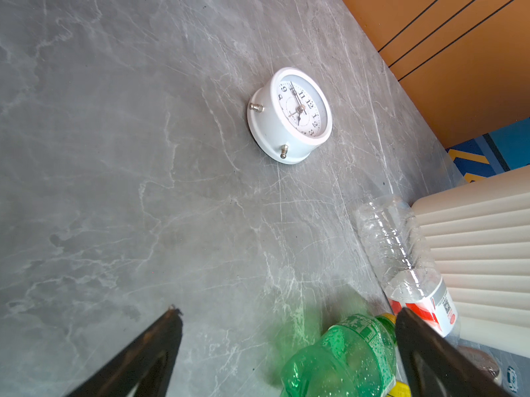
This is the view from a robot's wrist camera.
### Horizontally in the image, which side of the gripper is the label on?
Right

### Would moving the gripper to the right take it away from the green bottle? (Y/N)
N

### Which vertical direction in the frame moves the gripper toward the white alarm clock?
Up

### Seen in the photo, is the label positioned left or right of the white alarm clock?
Right

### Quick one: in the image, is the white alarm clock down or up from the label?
Up

